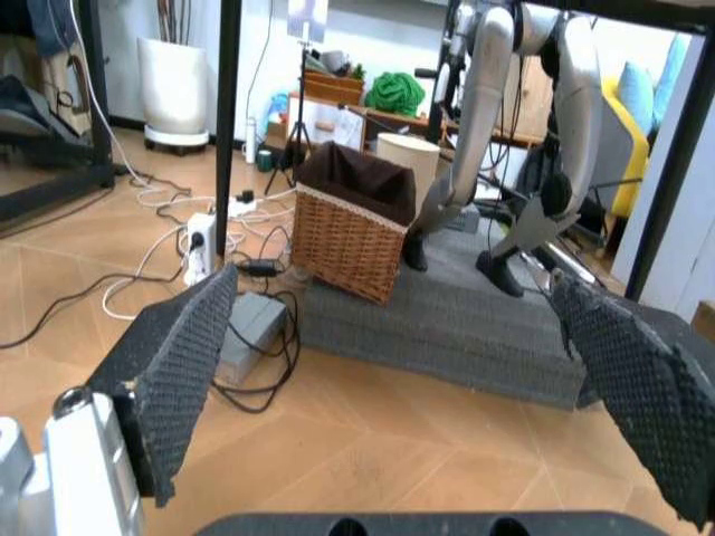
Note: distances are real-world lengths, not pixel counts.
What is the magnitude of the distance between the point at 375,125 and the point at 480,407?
64.16 inches

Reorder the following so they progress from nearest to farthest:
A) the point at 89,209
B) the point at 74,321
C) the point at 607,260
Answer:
the point at 74,321 < the point at 89,209 < the point at 607,260

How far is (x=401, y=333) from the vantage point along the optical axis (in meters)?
0.95

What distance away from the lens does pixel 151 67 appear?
207.9 centimetres

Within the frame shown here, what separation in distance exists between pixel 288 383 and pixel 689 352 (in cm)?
85.9

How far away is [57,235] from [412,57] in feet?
6.77

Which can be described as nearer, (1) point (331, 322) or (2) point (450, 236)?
(1) point (331, 322)

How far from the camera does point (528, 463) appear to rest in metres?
0.80

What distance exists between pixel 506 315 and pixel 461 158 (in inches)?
14.77

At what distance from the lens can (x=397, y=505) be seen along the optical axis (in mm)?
671

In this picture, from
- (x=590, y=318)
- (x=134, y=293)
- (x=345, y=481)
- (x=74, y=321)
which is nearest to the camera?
(x=590, y=318)

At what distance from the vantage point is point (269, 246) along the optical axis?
1459mm

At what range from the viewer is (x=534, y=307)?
113.3 cm

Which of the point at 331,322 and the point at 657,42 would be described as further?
the point at 657,42

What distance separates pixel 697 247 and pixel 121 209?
2.36 m

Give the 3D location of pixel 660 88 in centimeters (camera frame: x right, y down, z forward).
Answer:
(180.2, -79.2, 211.5)

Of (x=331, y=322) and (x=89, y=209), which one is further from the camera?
(x=89, y=209)

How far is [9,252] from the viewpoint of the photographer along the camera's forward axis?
1.12 m

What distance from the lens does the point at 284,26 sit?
7.846 feet

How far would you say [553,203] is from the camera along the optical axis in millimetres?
1031

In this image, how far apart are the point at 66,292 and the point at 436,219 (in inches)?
43.13

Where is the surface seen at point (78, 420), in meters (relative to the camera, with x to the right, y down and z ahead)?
(-0.050, 0.021, 0.064)

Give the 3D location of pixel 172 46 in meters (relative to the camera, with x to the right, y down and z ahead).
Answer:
(-1.067, -0.960, 2.065)
